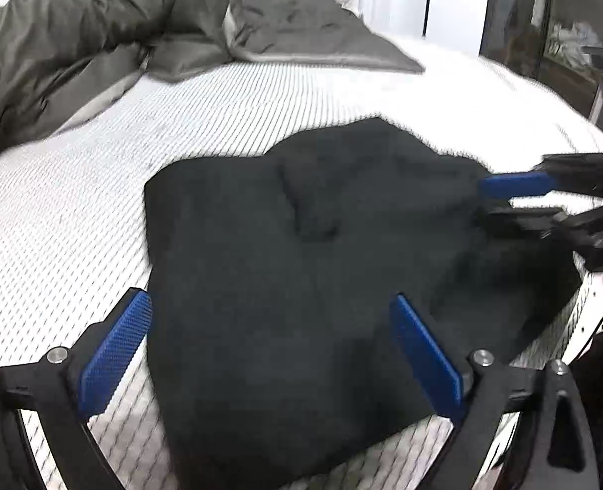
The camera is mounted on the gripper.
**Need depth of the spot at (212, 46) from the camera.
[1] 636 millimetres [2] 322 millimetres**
[1]

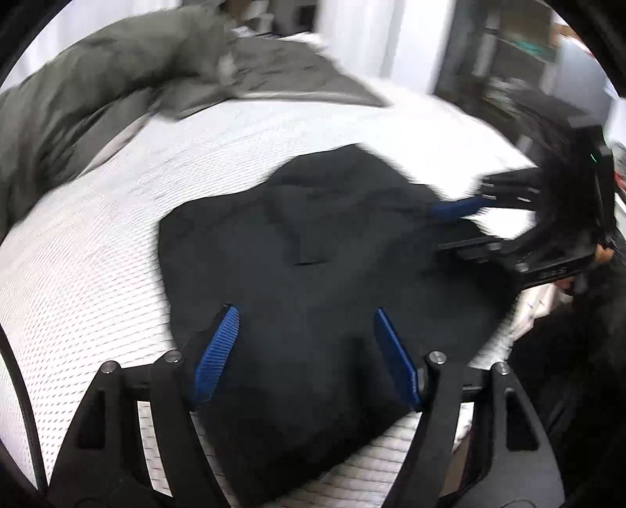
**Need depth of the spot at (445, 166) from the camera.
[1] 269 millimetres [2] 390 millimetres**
[2]

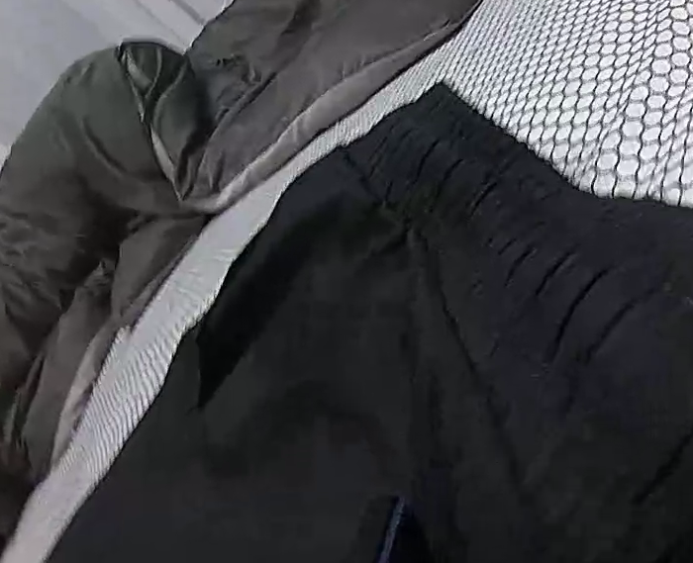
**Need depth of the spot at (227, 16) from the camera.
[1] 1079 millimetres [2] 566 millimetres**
[1]

